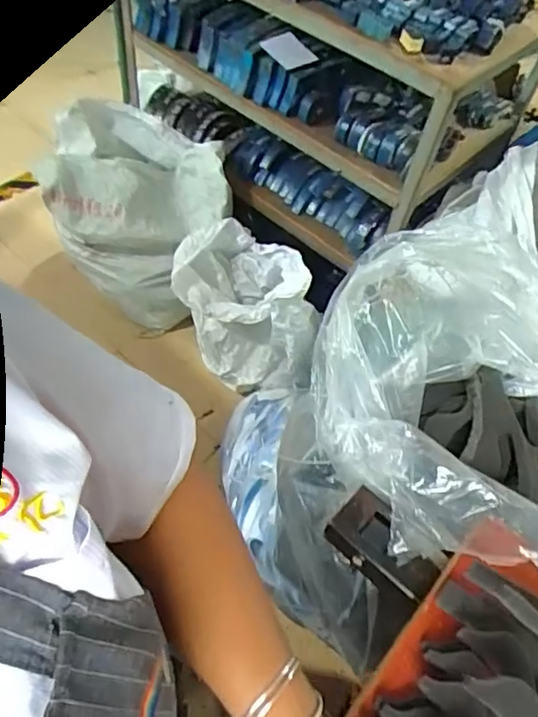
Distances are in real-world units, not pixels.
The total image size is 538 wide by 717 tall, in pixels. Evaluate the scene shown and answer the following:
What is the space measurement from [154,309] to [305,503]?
109.9 centimetres

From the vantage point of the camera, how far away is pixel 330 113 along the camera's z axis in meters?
1.294

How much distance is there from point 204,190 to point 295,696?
1.306 metres

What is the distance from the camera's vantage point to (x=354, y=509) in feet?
2.025

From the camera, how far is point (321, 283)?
167.2cm

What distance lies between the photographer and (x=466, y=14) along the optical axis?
1155mm

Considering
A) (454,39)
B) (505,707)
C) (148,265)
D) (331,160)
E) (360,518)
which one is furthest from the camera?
(148,265)

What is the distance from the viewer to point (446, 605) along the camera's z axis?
1.665 feet

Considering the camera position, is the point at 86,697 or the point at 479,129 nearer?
the point at 86,697

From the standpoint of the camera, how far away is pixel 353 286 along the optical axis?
25.76 inches

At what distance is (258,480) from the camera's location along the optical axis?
1157mm

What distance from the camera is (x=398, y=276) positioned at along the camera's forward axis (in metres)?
0.625

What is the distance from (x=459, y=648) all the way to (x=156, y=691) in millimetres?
322

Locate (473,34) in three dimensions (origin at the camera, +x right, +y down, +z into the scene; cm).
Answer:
(43.8, -69.2, 118.4)

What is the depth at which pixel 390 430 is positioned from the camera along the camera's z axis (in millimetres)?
600

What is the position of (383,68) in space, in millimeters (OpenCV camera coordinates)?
(238, -602, 1149)

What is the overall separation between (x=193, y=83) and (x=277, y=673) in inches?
55.60

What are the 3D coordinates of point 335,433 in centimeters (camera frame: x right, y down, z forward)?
(8.0, 8.9, 66.2)

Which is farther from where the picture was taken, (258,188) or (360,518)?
(258,188)

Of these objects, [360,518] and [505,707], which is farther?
[360,518]

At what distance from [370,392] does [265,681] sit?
345 millimetres

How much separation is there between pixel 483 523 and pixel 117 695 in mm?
419

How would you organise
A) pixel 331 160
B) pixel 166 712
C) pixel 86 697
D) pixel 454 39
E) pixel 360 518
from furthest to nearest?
pixel 331 160 > pixel 454 39 > pixel 360 518 > pixel 166 712 > pixel 86 697
